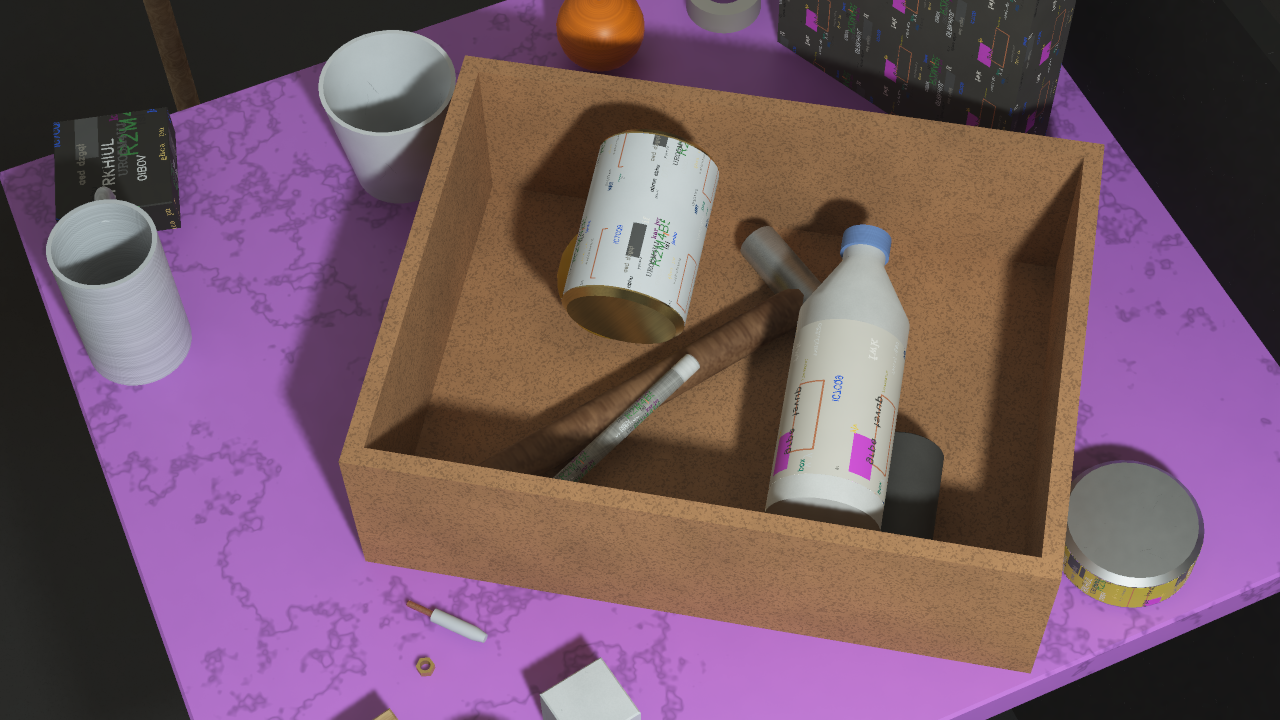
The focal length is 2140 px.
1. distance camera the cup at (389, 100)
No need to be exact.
144 cm
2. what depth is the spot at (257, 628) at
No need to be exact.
127 cm
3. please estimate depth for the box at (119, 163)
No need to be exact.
142 cm
